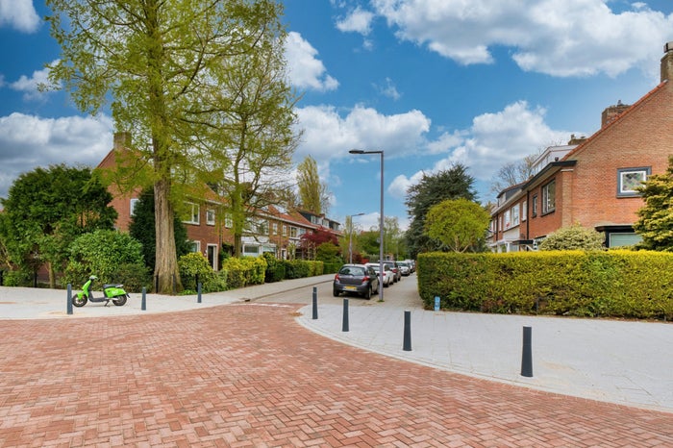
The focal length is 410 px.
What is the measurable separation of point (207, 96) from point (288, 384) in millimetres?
16838

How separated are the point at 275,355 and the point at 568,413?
15.8 ft

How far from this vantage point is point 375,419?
461 centimetres

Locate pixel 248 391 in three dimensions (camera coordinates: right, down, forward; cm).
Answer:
(-119, 227, 549)

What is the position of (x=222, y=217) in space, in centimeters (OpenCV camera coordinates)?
(-633, -35, 2259)

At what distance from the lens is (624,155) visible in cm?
1772

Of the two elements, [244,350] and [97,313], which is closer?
[244,350]

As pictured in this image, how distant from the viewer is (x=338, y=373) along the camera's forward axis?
6520 mm

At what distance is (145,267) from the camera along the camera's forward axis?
1914 centimetres

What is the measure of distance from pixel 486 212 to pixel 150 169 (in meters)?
15.1

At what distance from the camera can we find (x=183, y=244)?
866 inches

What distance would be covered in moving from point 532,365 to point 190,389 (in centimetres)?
540

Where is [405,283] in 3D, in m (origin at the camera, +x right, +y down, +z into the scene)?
(5.19, 4.46, 30.67)

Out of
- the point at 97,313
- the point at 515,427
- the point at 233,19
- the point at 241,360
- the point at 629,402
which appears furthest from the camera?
the point at 233,19

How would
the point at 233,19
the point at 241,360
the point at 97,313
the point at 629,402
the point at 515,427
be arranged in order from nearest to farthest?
the point at 515,427 < the point at 629,402 < the point at 241,360 < the point at 97,313 < the point at 233,19

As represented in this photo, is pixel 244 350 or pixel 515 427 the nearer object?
pixel 515 427

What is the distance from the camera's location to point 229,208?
73.1ft

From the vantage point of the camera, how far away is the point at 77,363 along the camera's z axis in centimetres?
683

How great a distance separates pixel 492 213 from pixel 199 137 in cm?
3108

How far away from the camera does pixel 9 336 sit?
30.1 feet

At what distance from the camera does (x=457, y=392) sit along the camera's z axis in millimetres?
5770

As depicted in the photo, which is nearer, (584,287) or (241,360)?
(241,360)

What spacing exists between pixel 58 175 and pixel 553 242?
2226 cm
